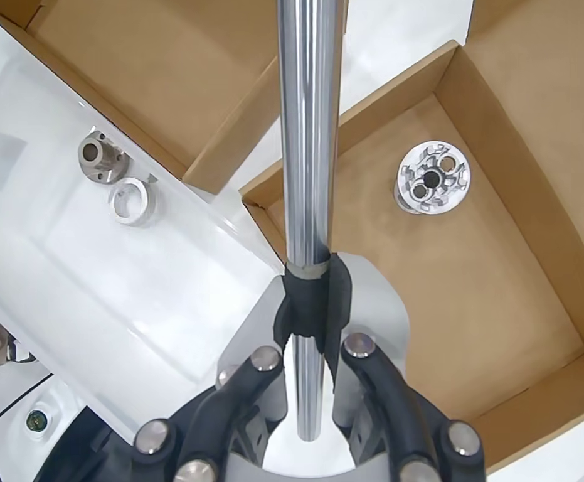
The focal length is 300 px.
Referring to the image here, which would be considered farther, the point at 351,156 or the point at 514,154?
the point at 351,156

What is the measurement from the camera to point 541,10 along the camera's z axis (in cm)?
17.9

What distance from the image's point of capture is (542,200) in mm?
222

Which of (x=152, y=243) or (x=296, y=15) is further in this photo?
(x=152, y=243)

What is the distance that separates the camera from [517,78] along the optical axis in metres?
0.197

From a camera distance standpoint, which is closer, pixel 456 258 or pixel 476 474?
pixel 476 474

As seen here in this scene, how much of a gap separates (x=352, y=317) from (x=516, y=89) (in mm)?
225

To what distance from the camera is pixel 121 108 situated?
331mm

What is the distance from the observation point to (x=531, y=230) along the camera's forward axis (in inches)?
10.13

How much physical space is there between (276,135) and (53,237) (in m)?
0.272

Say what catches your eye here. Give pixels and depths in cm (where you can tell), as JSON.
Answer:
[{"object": "round disc", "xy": [433, 179], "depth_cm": 23.3}, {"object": "plain ring", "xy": [132, 200]}, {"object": "polished steel rod", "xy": [304, 120], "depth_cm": 8.4}, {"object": "flanged bushing", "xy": [100, 159], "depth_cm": 32.2}]

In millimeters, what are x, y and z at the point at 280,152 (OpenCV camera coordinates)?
(-12, -90, 319)

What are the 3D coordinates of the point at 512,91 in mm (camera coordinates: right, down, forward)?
(160, -110, 202)

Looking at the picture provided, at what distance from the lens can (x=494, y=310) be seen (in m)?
0.279

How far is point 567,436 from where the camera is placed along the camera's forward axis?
270 mm

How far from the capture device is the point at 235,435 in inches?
2.72

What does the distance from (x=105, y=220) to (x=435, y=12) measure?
0.407 metres

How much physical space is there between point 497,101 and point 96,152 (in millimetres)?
379
